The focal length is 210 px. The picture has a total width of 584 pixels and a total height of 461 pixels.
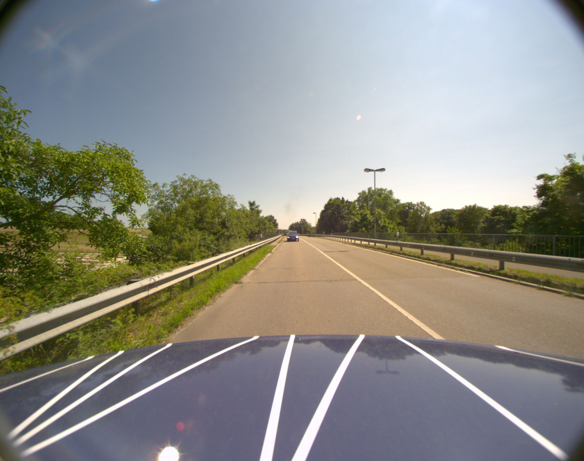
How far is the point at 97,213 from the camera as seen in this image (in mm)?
4997

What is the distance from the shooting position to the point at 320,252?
40.9 feet

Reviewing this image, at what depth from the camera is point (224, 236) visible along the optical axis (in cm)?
1545

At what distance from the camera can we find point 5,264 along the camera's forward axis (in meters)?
5.02

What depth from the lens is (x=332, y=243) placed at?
1910 cm

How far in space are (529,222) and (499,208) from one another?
143 feet

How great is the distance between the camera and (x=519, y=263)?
6.97 metres

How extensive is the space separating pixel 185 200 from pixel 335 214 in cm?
4399

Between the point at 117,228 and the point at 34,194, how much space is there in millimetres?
1734

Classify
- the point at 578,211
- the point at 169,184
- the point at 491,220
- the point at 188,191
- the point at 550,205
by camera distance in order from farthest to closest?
the point at 491,220 → the point at 169,184 → the point at 188,191 → the point at 550,205 → the point at 578,211

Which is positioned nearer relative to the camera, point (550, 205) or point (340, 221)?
point (550, 205)

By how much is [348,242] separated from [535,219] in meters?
11.7

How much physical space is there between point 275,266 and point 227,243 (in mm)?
6647

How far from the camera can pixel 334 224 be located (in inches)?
2226

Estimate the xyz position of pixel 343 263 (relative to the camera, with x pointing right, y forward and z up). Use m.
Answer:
(2.06, 8.48, -1.25)

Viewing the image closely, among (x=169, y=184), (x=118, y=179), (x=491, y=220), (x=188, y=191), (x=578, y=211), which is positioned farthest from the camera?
(x=491, y=220)

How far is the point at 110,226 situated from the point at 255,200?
956 inches

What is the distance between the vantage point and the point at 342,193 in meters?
62.0

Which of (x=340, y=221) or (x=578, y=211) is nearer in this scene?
(x=578, y=211)

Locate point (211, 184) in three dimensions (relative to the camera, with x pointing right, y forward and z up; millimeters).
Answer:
(-7566, 19059, 4491)

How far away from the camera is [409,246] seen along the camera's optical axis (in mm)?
13124

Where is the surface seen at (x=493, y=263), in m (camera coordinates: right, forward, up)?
(6.83, 6.98, -1.03)
